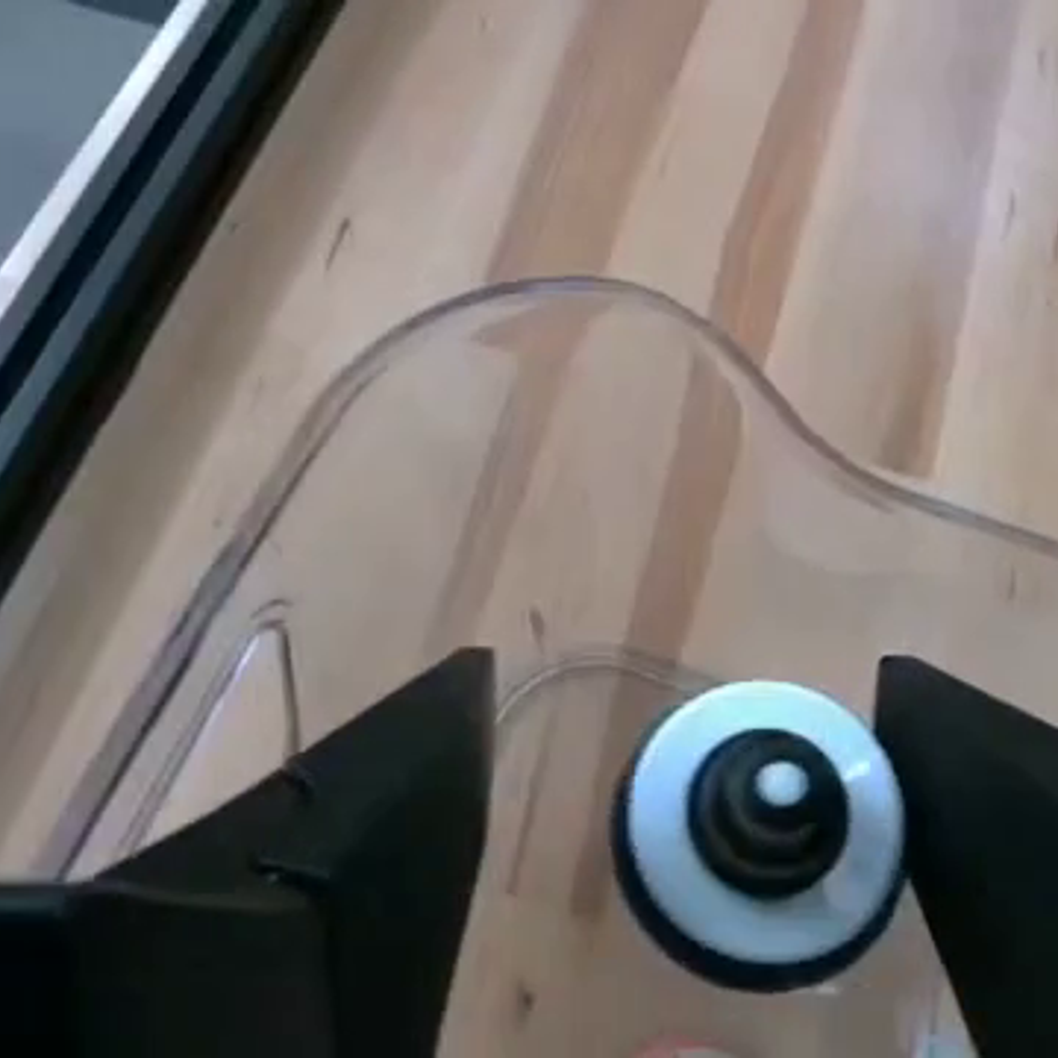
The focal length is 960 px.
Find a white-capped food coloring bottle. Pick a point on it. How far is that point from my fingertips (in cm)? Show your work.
Where the fingertips would meet: at (707, 703), depth: about 11.0 cm
White-capped food coloring bottle: at (765, 830), depth: about 9.2 cm
Ahead = object depth - fingertip depth = 9.2 - 11.0 = -1.8 cm
Right of the fingertips: about 0.4 cm
Down from the fingertips: about 0.9 cm
Straight-line distance = sqrt(ahead^2 + right^2 + down^2) = sqrt((-1.8)^2 + 0.4^2 + 0.9^2) = 2.1 cm
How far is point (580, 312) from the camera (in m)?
0.231
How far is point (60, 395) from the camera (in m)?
0.207
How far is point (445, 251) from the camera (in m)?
0.236
